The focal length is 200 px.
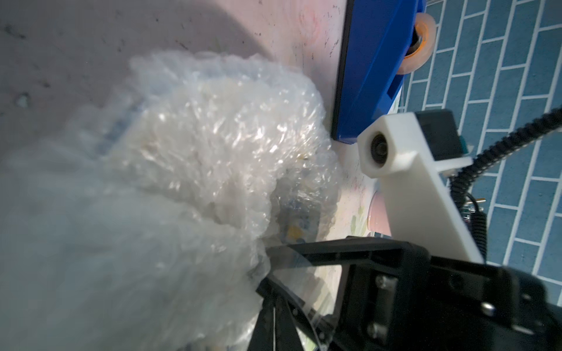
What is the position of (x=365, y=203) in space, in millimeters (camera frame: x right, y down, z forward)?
(192, 35, 420)

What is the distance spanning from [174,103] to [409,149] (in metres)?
0.112

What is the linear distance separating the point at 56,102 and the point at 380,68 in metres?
0.245

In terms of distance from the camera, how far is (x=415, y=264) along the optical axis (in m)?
0.089

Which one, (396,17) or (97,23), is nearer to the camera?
(97,23)

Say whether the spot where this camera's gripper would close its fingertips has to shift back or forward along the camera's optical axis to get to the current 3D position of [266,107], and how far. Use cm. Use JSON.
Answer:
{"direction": "back", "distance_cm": 2.8}

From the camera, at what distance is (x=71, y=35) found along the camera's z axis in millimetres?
72

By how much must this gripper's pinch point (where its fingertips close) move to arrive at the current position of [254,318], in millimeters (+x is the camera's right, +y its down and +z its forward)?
(-11, 12, 4)

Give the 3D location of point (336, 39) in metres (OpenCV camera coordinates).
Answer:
(0.066, -0.148, 0.212)

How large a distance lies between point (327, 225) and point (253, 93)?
0.092 metres

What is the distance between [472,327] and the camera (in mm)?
75

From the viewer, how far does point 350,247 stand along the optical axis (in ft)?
0.327

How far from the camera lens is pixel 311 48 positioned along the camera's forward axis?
0.597 ft

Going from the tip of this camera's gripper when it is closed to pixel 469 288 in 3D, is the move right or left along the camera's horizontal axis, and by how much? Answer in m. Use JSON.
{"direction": "right", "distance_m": 0.080}

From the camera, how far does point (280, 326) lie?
0.073m

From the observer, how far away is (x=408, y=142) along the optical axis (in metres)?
0.106

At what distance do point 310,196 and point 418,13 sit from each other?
0.223 metres

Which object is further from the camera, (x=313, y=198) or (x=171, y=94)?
(x=313, y=198)

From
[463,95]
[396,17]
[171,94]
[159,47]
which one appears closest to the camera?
[171,94]

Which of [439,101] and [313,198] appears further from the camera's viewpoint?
[439,101]

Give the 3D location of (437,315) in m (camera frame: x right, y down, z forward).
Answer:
(0.071, 0.053, 0.085)

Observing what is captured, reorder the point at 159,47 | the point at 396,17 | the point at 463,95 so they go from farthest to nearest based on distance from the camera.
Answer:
the point at 463,95 > the point at 396,17 > the point at 159,47

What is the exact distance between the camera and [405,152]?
0.104 metres

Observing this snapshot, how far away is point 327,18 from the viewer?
19.4 cm

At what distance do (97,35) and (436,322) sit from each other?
0.178 metres

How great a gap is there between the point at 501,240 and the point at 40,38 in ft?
2.372

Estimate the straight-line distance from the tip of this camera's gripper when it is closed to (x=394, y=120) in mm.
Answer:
108
